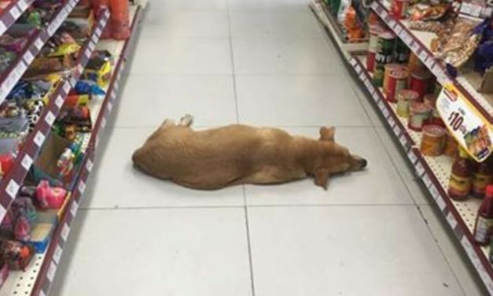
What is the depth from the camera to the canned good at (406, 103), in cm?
303.1
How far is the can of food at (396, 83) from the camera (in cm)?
317.2
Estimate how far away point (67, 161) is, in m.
2.441
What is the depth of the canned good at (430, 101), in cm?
299.8
